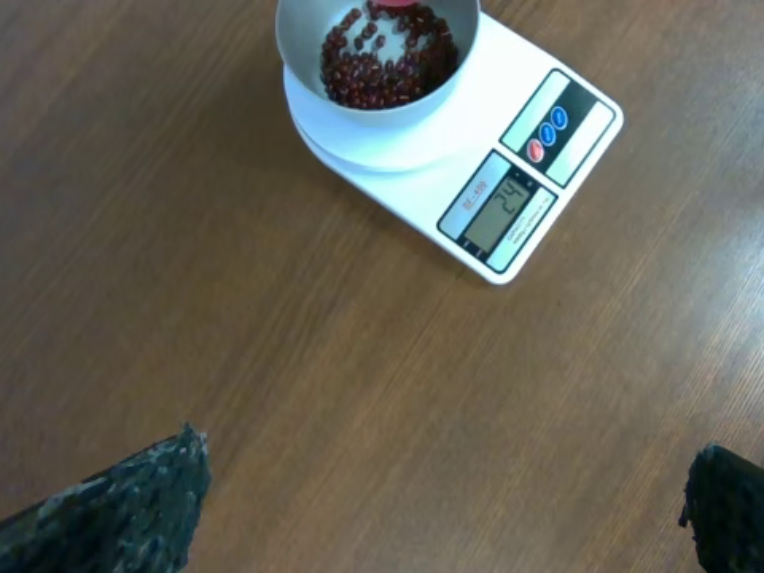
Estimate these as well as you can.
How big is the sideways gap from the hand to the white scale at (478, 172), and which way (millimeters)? 15 mm to the right
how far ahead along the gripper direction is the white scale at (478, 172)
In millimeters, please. 276 mm
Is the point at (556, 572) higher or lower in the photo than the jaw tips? lower
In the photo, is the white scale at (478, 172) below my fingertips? no
